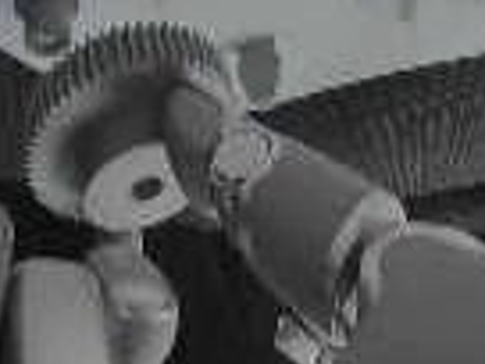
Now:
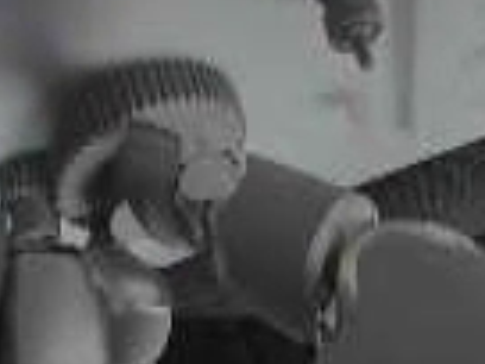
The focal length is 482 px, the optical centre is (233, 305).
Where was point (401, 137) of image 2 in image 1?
[403, 30]
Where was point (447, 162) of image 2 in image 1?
[447, 82]
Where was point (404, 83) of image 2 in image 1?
out of view
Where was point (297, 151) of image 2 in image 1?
[300, 23]
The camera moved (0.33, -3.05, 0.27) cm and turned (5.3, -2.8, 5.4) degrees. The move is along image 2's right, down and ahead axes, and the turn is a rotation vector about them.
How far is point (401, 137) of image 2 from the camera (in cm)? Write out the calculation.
Match in image 1: (403, 30)
Lens distortion: too large to triangulate
Depth: about 21.1 cm
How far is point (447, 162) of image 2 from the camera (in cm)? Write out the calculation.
Match in image 1: (447, 82)
Lens distortion: too large to triangulate
Depth: about 27.5 cm
